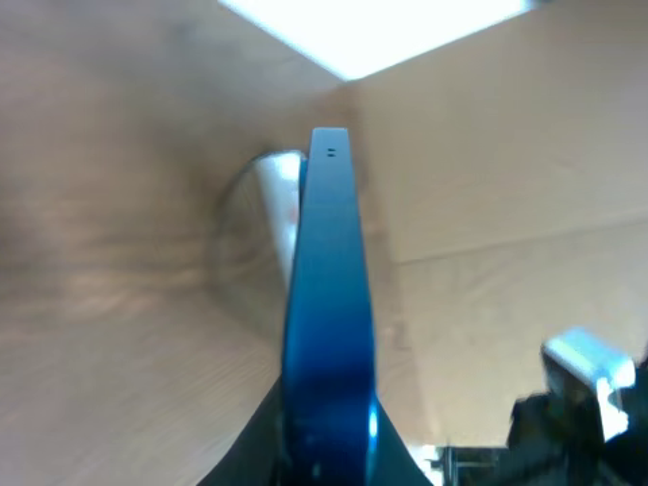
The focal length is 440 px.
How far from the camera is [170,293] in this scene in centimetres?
38.6

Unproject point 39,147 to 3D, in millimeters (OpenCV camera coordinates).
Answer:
(-197, -66, 304)

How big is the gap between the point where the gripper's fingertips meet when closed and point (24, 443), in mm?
255

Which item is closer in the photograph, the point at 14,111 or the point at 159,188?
the point at 14,111

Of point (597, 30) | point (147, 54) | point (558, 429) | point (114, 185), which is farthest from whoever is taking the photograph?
point (597, 30)

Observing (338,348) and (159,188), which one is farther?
(159,188)

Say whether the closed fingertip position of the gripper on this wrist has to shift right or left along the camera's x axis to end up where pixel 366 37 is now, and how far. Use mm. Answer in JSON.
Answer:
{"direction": "right", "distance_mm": 76}

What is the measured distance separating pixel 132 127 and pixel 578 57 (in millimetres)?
759

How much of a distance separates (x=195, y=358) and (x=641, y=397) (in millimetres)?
329

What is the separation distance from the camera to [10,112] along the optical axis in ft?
0.953

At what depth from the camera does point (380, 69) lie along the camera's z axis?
37.05 inches

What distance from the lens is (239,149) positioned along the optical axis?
1.736 feet

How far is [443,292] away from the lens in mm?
928

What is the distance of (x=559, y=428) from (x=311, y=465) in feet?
0.811

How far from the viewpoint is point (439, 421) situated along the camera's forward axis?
0.960 m

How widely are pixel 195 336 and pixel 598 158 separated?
748mm

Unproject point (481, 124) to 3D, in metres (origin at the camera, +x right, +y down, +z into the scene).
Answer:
(0.309, -0.232, 0.856)

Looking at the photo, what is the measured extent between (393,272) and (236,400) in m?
0.599

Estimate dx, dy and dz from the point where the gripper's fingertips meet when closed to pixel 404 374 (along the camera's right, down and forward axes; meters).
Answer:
(0.165, 0.236, 0.802)

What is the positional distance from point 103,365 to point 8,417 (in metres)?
0.067

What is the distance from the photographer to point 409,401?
2.918ft

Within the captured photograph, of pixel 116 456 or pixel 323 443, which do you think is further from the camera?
pixel 116 456

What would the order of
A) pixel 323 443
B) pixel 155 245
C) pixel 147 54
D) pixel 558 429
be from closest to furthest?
pixel 323 443 < pixel 558 429 < pixel 155 245 < pixel 147 54

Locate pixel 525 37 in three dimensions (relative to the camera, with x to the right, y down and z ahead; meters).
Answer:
(0.372, -0.380, 0.799)

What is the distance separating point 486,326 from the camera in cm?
89.3

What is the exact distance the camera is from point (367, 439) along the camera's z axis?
0.060 metres

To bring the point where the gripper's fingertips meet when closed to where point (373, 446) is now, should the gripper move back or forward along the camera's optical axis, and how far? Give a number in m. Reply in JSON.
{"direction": "back", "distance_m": 0.032}
